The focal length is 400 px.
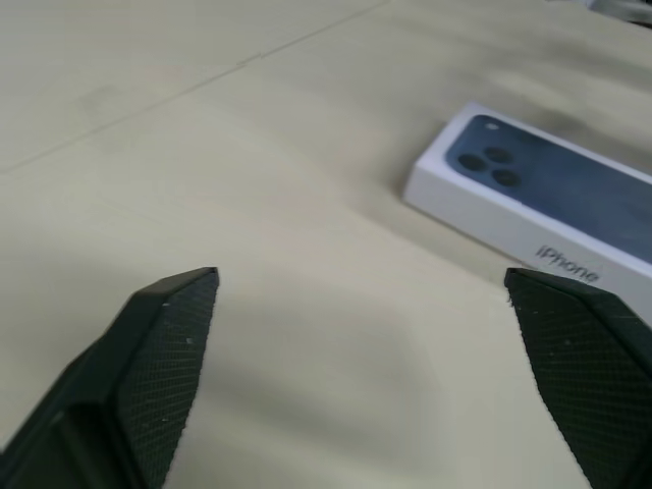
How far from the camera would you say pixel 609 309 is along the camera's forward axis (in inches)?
2.79

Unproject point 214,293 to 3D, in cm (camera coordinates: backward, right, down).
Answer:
(-10.0, -2.7, 1.2)

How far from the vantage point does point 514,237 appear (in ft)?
0.65

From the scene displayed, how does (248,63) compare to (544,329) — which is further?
(248,63)

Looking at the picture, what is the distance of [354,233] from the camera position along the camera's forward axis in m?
0.20

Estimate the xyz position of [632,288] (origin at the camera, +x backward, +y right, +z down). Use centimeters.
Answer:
(-18.0, 14.0, 2.1)

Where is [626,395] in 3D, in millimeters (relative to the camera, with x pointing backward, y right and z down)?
(-62, 47, 24)

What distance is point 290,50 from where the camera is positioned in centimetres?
32.5

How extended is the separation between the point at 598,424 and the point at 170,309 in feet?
0.25

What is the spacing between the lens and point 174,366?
73mm

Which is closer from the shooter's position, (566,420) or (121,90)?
(566,420)

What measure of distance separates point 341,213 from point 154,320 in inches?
5.84

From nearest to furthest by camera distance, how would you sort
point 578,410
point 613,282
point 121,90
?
point 578,410, point 613,282, point 121,90

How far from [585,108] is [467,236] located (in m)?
0.21

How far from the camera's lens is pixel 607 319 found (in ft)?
0.22

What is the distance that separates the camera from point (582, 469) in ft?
0.23

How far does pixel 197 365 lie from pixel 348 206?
14.1 cm

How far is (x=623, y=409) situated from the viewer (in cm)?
6.2

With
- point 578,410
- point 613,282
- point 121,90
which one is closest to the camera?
point 578,410

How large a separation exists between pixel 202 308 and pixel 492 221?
0.515 ft

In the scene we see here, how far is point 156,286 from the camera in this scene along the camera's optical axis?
81mm

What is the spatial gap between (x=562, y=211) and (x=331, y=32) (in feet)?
0.87

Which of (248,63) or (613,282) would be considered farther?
(248,63)
